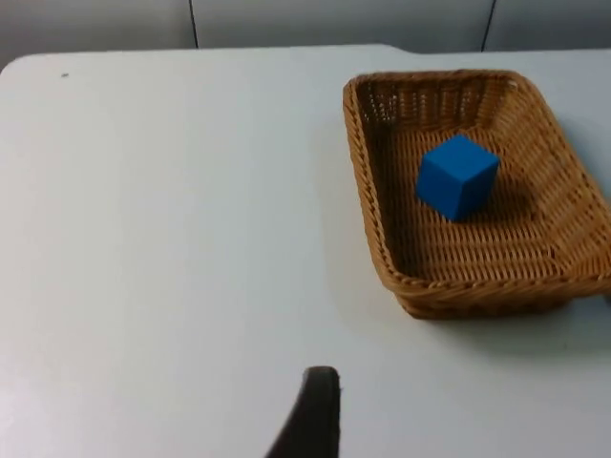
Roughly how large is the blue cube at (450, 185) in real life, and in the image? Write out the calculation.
Real size ≈ 7.1 cm
Edges: (435, 209), (476, 144)
Size in the image = √((476 − 435)² + (209 − 144)²) = 77 px
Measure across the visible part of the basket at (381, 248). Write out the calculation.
Real size ≈ 20.1 cm
Edges: (361, 207), (586, 172)
Size in the image = √((586 − 361)² + (207 − 172)²) = 228 px
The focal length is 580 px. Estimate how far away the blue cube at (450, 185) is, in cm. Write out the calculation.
Distance = focal length × real size ÷ size in the image = 580 × 7.1 ÷ 77 = 53.5 cm
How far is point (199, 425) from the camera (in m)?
0.430
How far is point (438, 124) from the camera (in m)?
0.654
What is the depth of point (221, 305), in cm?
50.3
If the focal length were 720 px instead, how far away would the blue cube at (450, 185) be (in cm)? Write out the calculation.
Distance = focal length × real size ÷ size in the image = 720 × 7.1 ÷ 77 = 66.4 cm
